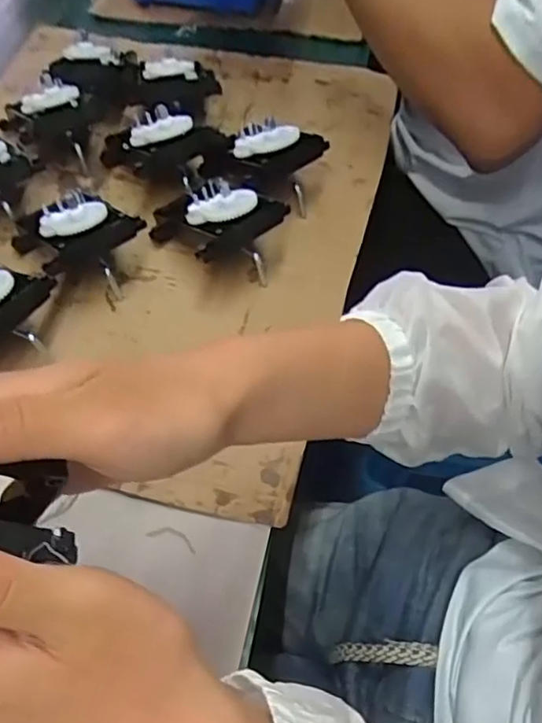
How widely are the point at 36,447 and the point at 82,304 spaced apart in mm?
302

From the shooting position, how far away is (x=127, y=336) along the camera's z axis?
1.537ft

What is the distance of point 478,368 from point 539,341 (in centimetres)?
3.8

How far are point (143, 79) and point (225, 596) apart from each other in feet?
1.614

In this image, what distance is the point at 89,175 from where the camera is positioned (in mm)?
595

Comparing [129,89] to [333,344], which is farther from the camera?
[129,89]

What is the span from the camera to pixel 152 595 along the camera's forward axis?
20.9cm

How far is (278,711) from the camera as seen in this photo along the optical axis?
9.31 inches

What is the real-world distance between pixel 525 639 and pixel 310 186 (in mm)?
414

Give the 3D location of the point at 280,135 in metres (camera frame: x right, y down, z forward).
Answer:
(0.008, -0.174, 0.535)

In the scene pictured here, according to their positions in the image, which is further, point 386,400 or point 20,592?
point 386,400

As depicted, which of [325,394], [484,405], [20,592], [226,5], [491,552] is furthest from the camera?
[226,5]

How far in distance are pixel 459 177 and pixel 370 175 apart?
0.612ft

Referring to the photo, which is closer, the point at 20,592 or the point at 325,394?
the point at 20,592

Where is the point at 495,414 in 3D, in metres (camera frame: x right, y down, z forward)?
(0.134, 0.034, 0.363)

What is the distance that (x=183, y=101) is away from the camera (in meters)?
0.636

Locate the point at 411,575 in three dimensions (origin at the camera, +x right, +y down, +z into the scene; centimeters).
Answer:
(11.4, 17.5, 47.3)

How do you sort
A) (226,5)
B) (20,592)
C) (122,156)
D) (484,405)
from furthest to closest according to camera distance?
1. (226,5)
2. (122,156)
3. (484,405)
4. (20,592)

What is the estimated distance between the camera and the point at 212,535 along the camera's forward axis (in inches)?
14.51

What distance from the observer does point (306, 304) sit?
0.495m

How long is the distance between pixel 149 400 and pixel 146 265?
1.025 ft

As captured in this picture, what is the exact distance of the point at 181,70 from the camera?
61.1 centimetres

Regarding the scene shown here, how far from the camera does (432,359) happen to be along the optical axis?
1.102 ft
